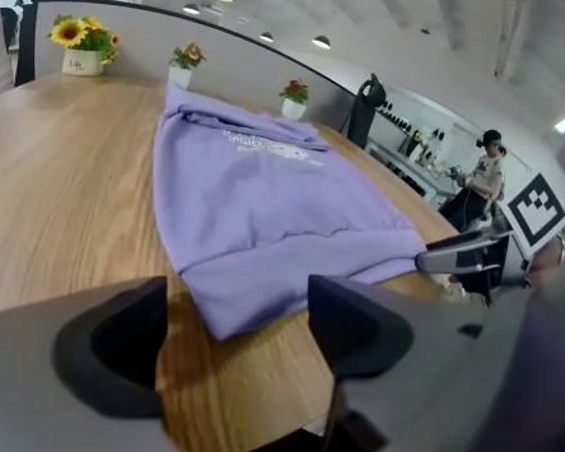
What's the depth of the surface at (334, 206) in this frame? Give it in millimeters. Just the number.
259
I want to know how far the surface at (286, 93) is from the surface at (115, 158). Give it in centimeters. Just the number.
67.7
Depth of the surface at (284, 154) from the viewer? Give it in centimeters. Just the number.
33.5
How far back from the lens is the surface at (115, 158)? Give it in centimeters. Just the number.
14.2
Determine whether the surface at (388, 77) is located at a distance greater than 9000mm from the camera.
nope
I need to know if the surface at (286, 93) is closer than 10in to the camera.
nope
